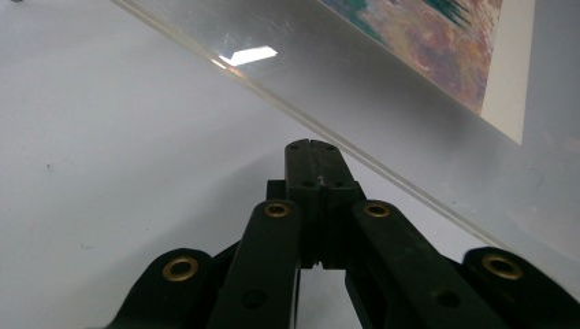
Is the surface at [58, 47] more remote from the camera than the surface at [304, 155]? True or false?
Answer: true
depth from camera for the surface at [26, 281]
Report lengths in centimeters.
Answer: 9.4 centimetres
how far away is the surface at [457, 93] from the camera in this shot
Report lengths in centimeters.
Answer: 11.8 centimetres
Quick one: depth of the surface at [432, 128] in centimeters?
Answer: 15.2 centimetres
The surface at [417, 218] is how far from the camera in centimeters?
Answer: 12.8 centimetres
